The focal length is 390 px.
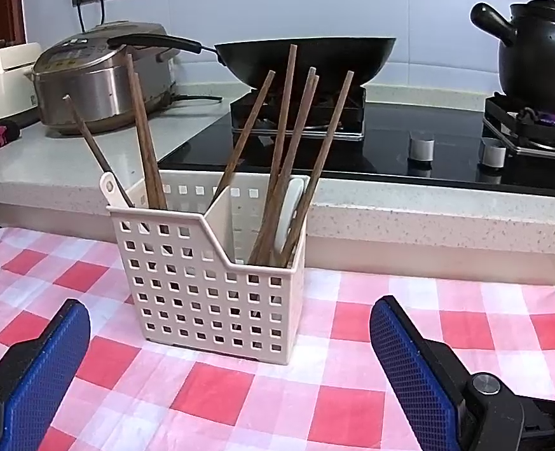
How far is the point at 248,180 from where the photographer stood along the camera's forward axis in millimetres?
337

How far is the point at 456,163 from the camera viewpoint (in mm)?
480

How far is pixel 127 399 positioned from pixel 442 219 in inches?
13.36

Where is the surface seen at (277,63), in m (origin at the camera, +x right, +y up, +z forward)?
(0.004, 0.235, 0.539)

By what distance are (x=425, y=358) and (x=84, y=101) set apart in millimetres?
731

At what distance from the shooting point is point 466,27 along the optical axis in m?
0.764

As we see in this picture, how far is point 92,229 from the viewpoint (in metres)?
0.511

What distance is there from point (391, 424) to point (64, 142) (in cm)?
70.7

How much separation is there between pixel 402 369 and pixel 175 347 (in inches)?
11.56

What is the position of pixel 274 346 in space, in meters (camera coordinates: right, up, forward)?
(-0.001, -0.102, 0.320)

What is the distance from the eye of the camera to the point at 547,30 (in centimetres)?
45.3

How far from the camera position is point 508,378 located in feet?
0.963

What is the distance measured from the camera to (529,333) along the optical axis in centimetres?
33.8

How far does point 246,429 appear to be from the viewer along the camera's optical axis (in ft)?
0.891

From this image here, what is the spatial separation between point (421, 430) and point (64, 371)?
9.0cm

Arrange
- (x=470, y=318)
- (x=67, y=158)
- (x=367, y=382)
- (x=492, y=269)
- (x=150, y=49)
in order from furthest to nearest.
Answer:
(x=150, y=49) → (x=67, y=158) → (x=492, y=269) → (x=470, y=318) → (x=367, y=382)

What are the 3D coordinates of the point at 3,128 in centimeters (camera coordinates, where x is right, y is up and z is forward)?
(-58.1, 20.2, 67.1)

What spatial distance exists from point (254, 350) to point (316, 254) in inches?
6.05

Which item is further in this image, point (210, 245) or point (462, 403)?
point (210, 245)

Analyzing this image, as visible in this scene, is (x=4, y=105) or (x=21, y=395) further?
(x=4, y=105)

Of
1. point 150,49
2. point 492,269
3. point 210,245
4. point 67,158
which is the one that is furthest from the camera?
point 150,49

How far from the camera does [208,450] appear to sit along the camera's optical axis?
0.827ft
